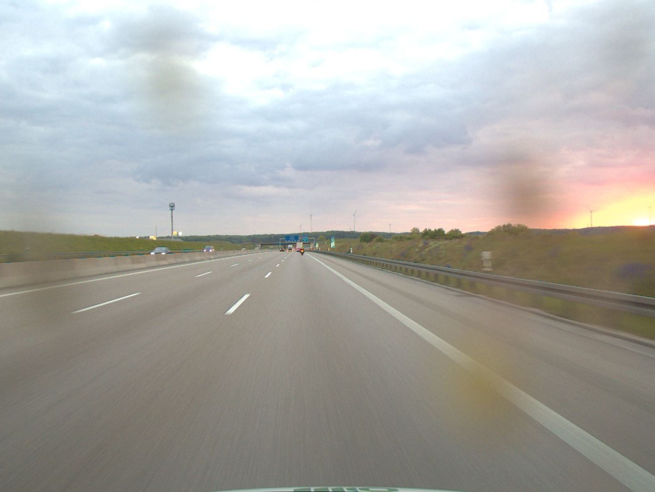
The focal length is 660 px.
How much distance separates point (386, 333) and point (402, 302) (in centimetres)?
666

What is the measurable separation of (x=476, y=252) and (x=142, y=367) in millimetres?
27564

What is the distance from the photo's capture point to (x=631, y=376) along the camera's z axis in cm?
800

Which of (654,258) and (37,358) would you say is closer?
(37,358)

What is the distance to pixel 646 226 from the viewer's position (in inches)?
855

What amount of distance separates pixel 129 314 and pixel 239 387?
26.9 ft

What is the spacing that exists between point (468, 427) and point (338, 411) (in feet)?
3.92

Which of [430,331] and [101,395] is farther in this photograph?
[430,331]

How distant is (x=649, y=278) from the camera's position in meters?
15.9

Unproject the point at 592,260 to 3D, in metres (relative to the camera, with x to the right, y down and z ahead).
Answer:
(8.05, 0.43, 20.28)

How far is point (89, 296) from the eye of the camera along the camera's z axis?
19.6m

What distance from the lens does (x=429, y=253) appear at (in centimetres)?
4542

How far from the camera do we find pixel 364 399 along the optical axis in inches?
261

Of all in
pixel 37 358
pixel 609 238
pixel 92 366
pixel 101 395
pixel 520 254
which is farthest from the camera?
pixel 520 254

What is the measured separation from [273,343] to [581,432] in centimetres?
564

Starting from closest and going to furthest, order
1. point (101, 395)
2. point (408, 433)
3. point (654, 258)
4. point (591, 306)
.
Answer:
1. point (408, 433)
2. point (101, 395)
3. point (591, 306)
4. point (654, 258)

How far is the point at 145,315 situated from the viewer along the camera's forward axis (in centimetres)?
1433

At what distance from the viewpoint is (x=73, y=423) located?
564 cm

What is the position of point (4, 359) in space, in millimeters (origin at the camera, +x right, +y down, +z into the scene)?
(-4341, 1447, 8778)

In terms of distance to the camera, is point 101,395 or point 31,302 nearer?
point 101,395

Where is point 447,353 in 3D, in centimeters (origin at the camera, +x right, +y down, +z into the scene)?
(174, 149, 968)

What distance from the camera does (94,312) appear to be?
1515cm

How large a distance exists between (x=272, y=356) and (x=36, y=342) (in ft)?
12.8
